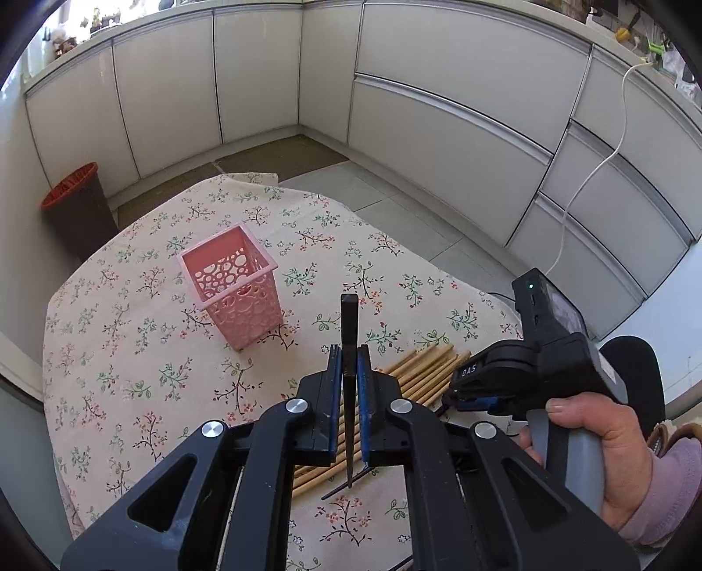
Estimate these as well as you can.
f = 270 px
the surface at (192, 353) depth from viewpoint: 26.7 cm.
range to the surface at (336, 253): 38.1 cm.
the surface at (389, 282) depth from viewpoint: 35.7 cm.
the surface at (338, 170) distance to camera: 104.3 cm.
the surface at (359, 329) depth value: 31.1 cm.
